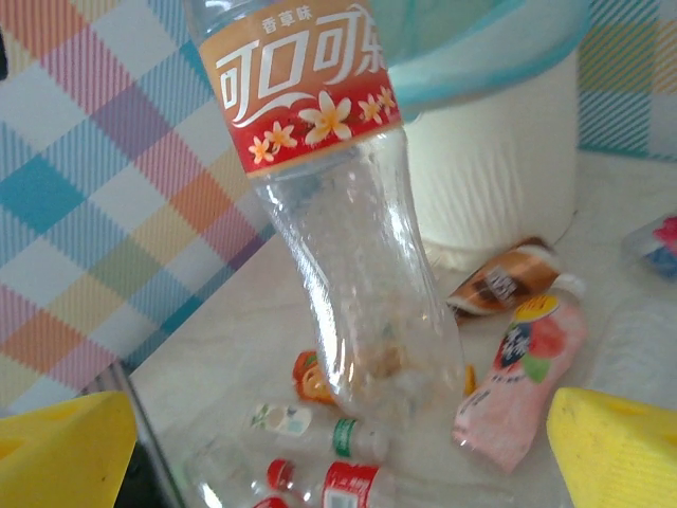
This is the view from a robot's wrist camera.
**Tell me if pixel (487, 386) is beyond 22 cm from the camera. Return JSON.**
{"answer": true}

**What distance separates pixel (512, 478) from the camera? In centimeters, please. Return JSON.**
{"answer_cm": 37.2}

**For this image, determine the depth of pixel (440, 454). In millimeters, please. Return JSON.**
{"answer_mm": 413}

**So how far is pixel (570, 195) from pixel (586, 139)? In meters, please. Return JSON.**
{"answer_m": 0.174}

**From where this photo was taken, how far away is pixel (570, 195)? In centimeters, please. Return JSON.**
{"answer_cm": 49.2}

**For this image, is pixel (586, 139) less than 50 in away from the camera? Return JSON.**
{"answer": true}

